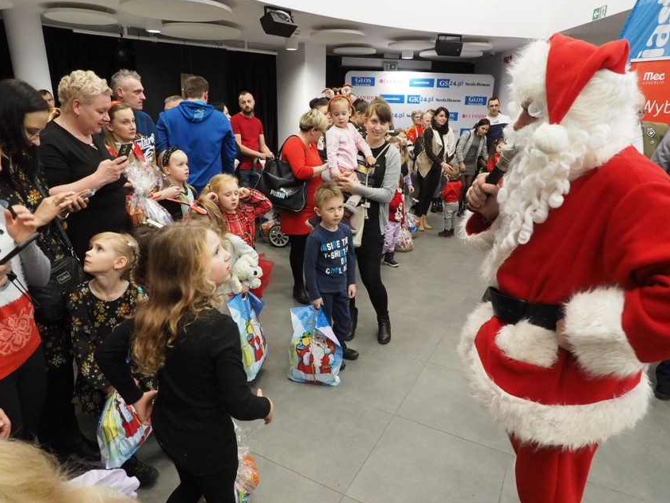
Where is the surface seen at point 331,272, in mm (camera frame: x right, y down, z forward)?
(-20, 128, 2617)

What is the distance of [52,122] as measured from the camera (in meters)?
2.08

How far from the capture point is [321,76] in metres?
8.89

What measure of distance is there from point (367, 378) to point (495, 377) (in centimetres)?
158

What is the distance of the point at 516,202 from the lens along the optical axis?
1160 mm

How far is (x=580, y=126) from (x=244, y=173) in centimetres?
510

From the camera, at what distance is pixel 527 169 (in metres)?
1.12

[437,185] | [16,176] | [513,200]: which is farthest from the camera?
[437,185]

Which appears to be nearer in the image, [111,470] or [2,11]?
[111,470]

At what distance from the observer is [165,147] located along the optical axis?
11.3ft

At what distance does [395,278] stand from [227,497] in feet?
9.90

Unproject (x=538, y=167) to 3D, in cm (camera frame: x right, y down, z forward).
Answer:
(52, -21, 108)

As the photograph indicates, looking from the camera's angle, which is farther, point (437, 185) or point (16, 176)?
point (437, 185)

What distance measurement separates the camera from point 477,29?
24.9ft

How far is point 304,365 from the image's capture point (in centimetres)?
255

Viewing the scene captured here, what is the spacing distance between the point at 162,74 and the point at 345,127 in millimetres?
6418

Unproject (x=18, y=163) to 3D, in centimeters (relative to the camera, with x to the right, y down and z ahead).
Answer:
(-122, -34, 165)

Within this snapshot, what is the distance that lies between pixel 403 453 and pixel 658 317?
1522 millimetres

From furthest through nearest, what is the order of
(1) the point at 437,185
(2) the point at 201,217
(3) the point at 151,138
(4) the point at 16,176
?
1. (1) the point at 437,185
2. (3) the point at 151,138
3. (2) the point at 201,217
4. (4) the point at 16,176

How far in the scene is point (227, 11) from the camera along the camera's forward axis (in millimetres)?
4719

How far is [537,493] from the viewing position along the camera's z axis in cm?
122

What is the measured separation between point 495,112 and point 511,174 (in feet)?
20.0

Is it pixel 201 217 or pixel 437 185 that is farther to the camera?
pixel 437 185
